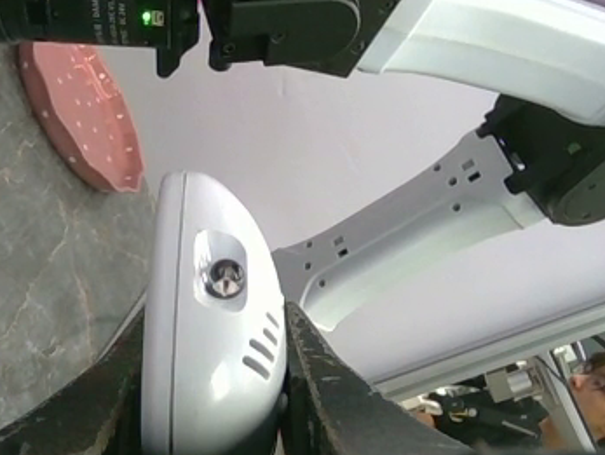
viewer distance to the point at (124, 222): 68 centimetres
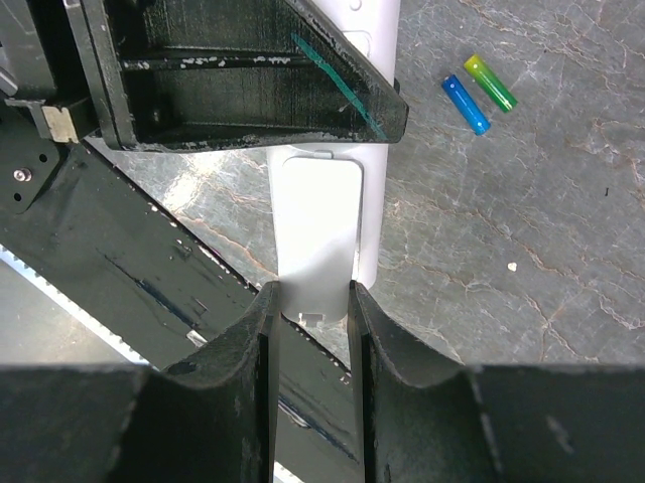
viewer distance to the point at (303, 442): 35 centimetres
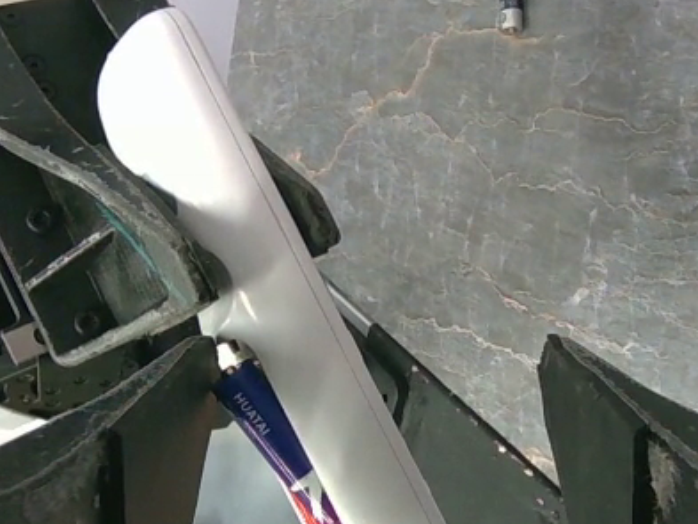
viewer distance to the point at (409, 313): 40 centimetres
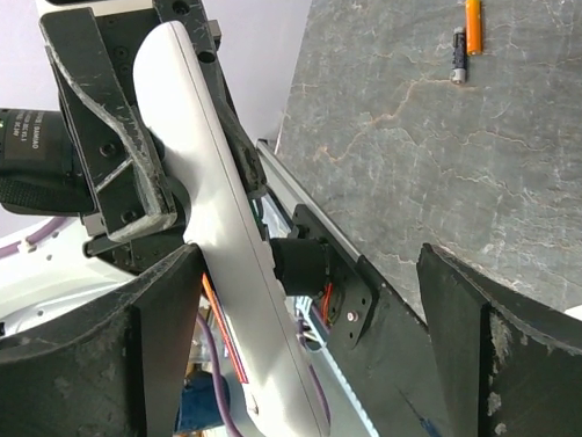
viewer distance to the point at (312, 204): 55 centimetres
